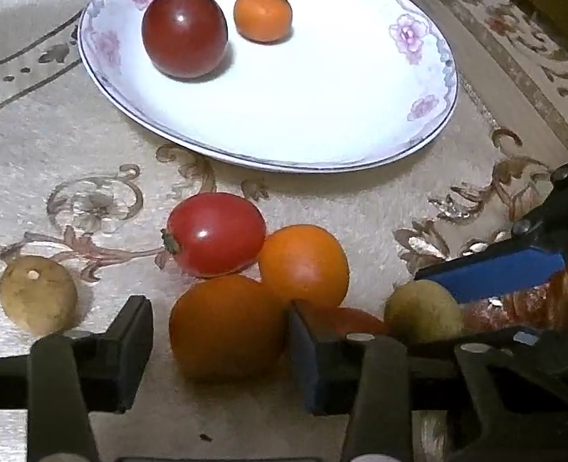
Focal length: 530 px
Relative to the camera, the spot at pixel 488,142 sits at a depth of 268 millimeters.
The spot at pixel 433,105 sits 232 millimeters from the camera.
Between the spot at pixel 327,82 and the spot at pixel 384,373, the greater distance from the camera belongs to the spot at pixel 327,82.
From the lens, the spot at pixel 352,208 is about 224 millimeters away.
